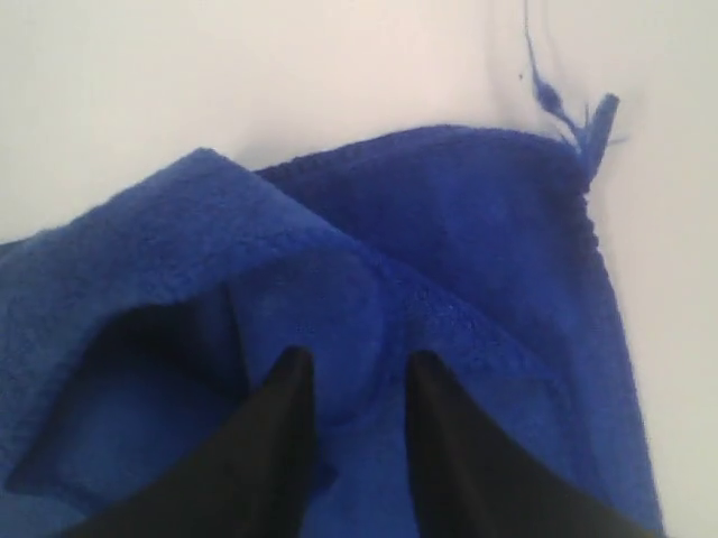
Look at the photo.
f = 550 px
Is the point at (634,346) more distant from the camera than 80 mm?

Yes.

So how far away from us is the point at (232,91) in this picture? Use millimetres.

Approximately 167 mm.

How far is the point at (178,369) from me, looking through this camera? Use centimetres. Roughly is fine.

Approximately 16 cm.

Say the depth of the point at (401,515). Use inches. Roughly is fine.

Approximately 6 in.

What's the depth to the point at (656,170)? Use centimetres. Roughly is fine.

Approximately 14 cm.

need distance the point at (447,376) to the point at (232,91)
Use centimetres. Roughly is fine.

Approximately 11 cm.

